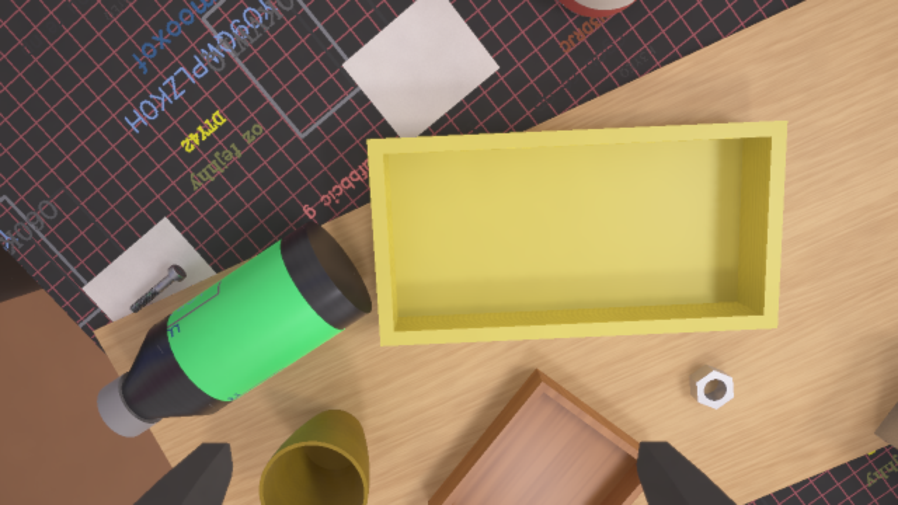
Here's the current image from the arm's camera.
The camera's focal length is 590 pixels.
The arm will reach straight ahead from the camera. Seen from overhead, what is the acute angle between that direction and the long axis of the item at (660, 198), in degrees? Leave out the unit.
90

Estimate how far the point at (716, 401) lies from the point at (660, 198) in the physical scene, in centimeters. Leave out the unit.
11.5

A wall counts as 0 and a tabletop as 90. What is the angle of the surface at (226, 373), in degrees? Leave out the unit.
66

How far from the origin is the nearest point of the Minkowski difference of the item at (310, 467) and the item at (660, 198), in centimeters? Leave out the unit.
4.7

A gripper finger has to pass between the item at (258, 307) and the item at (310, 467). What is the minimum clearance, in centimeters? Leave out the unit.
3.0

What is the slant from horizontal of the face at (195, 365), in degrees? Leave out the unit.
1

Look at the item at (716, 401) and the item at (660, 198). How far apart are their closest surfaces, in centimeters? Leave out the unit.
3.0

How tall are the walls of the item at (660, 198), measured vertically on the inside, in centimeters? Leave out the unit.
2.7

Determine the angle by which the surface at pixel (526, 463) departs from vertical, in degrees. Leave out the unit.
90

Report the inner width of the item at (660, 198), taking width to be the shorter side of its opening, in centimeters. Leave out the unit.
8.5

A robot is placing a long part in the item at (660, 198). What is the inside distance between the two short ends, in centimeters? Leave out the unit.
18.0

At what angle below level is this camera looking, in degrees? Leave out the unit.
81

